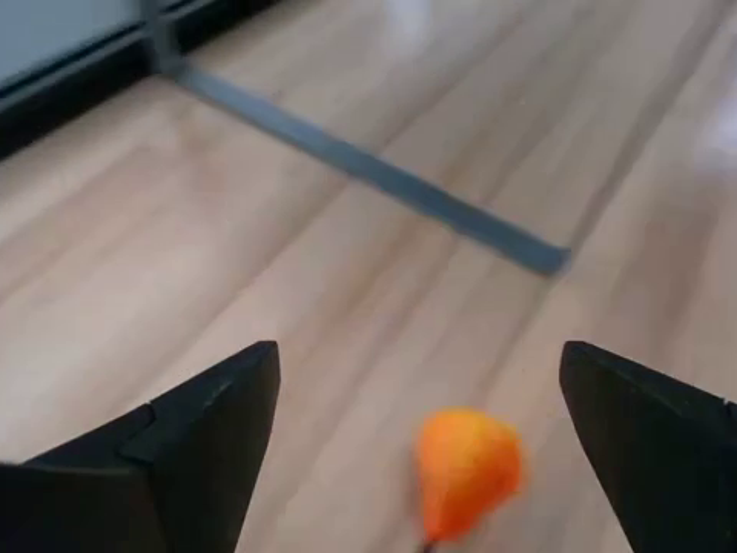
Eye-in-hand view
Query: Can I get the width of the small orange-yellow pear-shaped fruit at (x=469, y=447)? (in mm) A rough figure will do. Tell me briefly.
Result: Somewhere near 27 millimetres.
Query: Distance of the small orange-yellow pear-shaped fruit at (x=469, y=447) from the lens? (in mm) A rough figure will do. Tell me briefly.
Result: 127 millimetres from the camera.
